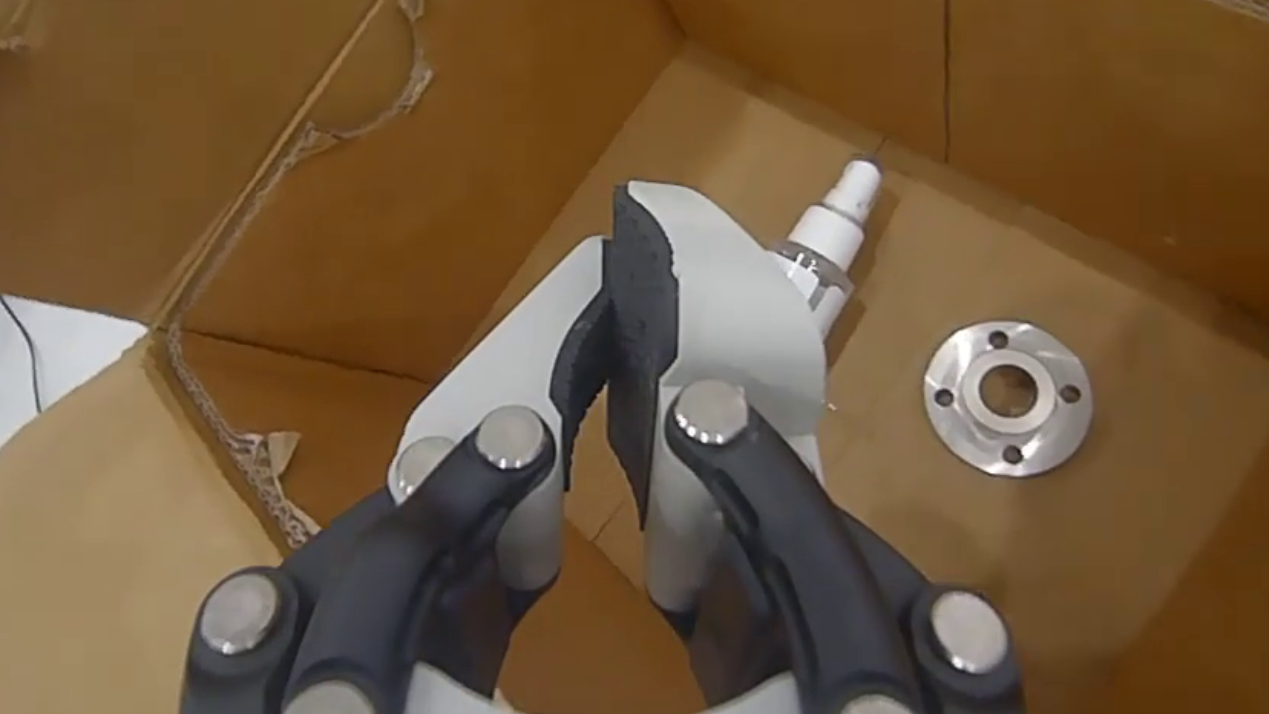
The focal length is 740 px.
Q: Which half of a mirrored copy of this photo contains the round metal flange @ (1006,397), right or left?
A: Left
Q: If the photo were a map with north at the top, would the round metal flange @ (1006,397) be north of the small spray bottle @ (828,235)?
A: No
